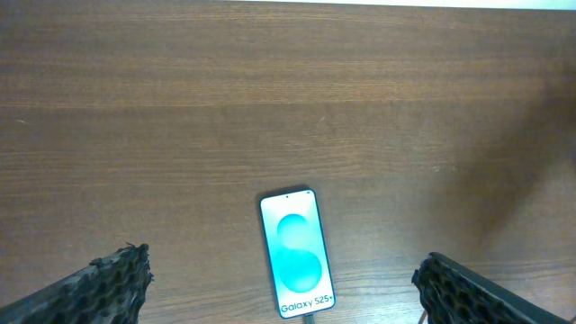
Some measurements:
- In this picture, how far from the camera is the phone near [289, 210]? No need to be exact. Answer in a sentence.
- It's roughly 15in from the lens.
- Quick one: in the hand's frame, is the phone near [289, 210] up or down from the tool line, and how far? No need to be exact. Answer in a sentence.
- It's 6in down in the gripper's frame.
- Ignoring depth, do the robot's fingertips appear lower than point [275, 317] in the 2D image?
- No.
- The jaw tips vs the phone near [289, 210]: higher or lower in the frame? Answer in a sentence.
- The jaw tips are lower in the frame.
